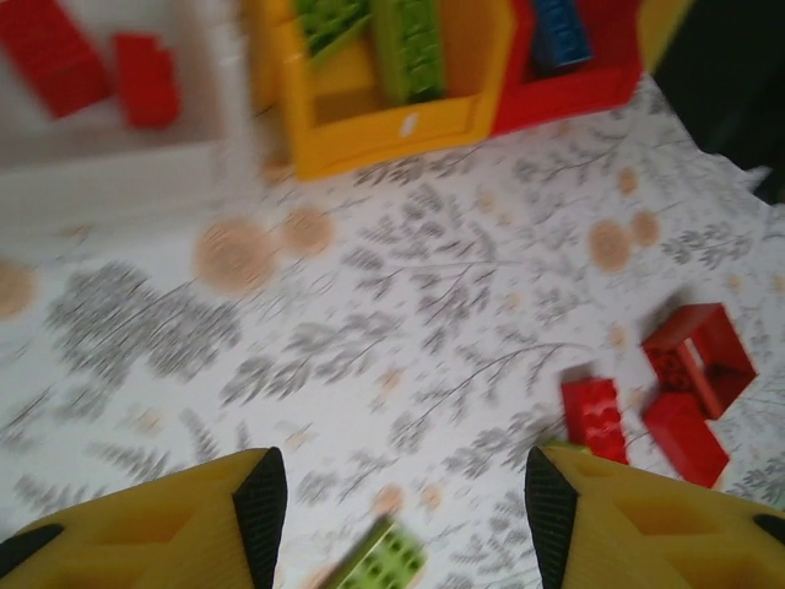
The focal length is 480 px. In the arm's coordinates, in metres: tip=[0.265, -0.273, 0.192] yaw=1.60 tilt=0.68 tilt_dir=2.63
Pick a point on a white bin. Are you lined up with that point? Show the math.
White bin: pixel (124, 183)
Going straight down, the gripper lands at: (276, 397)
Error right in the picture ≈ -0.072 m
Error up in the picture ≈ 0.096 m
Picture right, in the arm's axes = (cos(yaw), sin(yaw)) = (cos(1.60), sin(1.60)) = (-0.029, 1.000)
Picture up, in the arm's axes = (-sin(yaw), cos(yaw)) = (-1.000, -0.029)
Move = error right × picture right + error up × picture up = -0.072 × (-0.029, 1.000) + 0.096 × (-1.000, -0.029) = (-0.094, -0.075) m
New position = tip + move = (0.265, -0.273) + (-0.094, -0.075) = (0.171, -0.348) m
Length of the move = √((-0.094)² + (-0.075)²) = 0.120 m
Lined up (within 0.02 m)? 0.120 ≥ 0.02, so no
